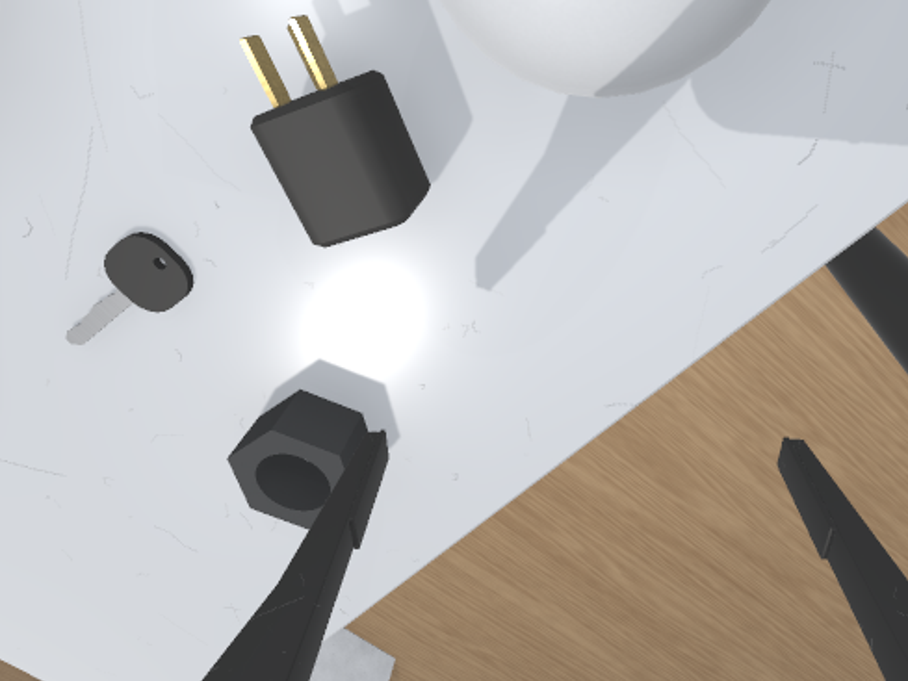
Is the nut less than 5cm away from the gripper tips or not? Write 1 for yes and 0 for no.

0

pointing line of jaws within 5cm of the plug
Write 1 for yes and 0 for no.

0

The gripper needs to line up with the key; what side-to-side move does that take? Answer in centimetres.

left 13.6

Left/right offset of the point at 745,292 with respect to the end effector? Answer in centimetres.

right 4.6

